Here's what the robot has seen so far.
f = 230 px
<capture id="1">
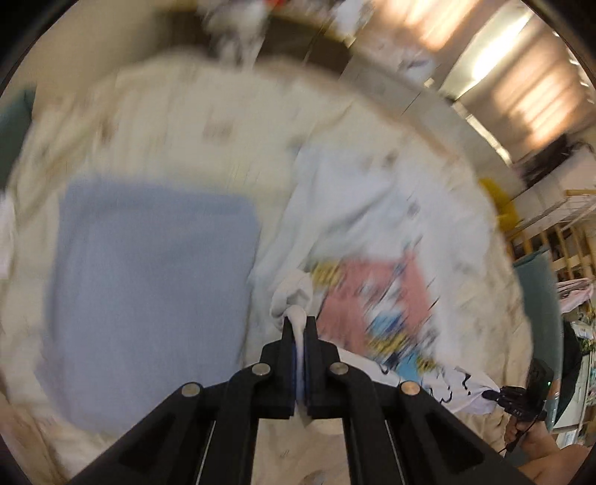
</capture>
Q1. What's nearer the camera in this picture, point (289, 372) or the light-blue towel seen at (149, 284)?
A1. point (289, 372)

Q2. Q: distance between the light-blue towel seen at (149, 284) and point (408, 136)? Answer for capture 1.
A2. 27.5 in

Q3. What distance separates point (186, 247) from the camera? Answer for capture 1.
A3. 9.7 in

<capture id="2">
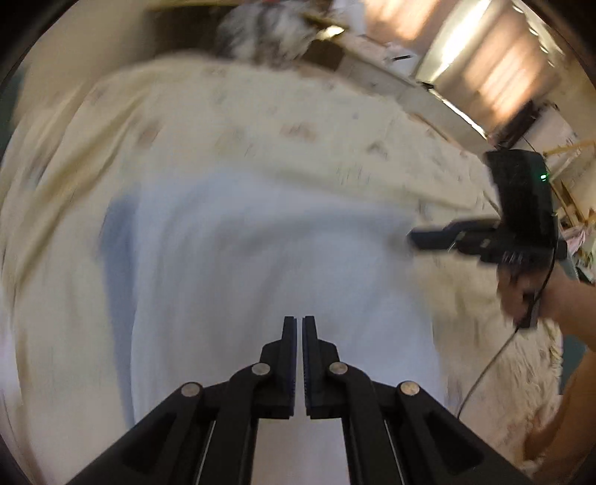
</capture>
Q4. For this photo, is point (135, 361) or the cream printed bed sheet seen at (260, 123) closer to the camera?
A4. point (135, 361)

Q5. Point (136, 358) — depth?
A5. 5.3 in

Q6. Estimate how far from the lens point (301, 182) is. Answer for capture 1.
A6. 13.9 in

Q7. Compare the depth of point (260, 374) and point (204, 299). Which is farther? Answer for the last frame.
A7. point (204, 299)

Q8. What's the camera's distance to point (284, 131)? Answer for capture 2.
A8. 13.4 in

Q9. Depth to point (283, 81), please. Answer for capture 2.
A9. 16.5 in

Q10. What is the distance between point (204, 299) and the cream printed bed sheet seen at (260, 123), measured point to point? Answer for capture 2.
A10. 12.0 in

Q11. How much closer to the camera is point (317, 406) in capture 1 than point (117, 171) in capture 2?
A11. 5.4 in

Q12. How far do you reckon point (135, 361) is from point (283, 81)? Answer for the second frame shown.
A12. 22.7 in

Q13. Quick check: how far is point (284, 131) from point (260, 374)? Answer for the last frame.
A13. 14.5 in

